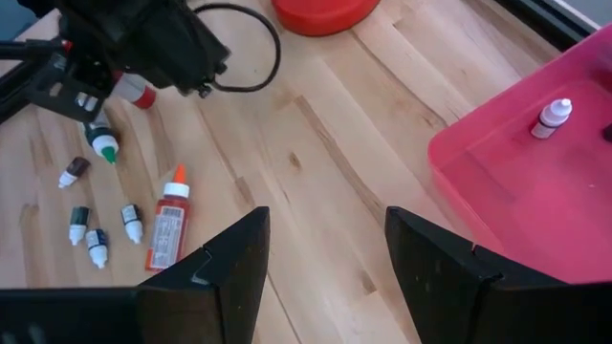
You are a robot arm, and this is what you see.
[request] What's the along-axis gap between the gripper tips and the white cap at (x=175, y=189)? Answer in a sentence.
[reply] Moving straight along its axis, the tool tip reaches the level of the white cap at (x=175, y=189) after 22.0 cm.
[request] What side-to-side motion aligns the claw with the white cap at (x=175, y=189)? Answer in a sentence.
[reply] The side-to-side move that centers the gripper on the white cap at (x=175, y=189) is 15.5 cm to the left.
[request] The tiny bottle at (x=164, y=248) within 50 cm of the fingers' ends? Yes or no?
[reply] yes
[request] What left-right shift would put the TCP in line with the pink tray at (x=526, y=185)? Answer in a sentence.
[reply] Seen from the wrist camera, the pink tray is offset from the fingertips by 18.4 cm to the right.
[request] How far ahead of your fingertips is the pink tray, counting only the way the gripper faces? Answer in a sentence.
[reply] The axial distance from the jaws to the pink tray is 15.4 cm.
